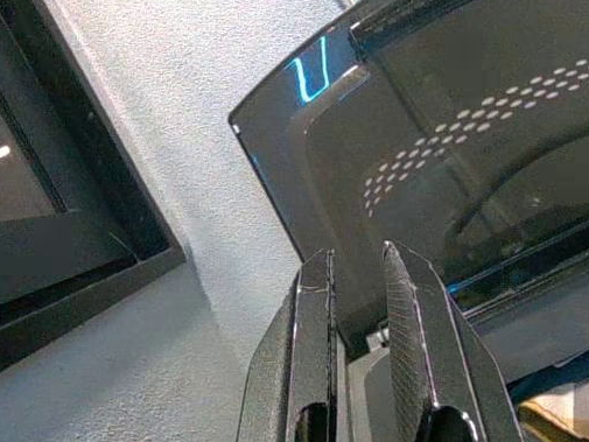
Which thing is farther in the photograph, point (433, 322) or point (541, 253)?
point (541, 253)

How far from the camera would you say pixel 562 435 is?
16.71 inches

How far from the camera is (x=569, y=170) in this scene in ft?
1.455

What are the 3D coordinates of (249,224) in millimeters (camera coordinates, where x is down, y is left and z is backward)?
(4, 62, -651)

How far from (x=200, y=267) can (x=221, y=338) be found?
10.0cm

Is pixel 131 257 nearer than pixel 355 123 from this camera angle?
No

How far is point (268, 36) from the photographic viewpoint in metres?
0.621

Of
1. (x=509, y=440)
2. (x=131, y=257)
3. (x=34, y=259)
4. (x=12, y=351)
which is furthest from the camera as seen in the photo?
(x=131, y=257)

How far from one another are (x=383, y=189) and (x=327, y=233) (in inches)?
2.76

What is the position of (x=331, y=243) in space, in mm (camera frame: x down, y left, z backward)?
(21, -37, -467)

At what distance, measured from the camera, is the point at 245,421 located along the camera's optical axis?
7.2 centimetres

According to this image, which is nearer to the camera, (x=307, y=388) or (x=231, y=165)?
(x=307, y=388)

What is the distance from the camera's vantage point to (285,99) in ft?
1.498

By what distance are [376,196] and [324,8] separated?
11.76 inches

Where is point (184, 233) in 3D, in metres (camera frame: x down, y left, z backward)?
(0.017, 0.150, -0.650)

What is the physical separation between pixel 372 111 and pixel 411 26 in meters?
0.085

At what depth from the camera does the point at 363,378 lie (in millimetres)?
407

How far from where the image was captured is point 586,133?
17.19 inches

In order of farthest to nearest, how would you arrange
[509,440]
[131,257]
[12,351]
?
[131,257]
[12,351]
[509,440]

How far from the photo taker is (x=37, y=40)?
0.569m

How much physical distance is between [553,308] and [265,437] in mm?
430

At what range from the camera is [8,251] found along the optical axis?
0.396m

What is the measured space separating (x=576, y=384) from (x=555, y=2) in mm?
350
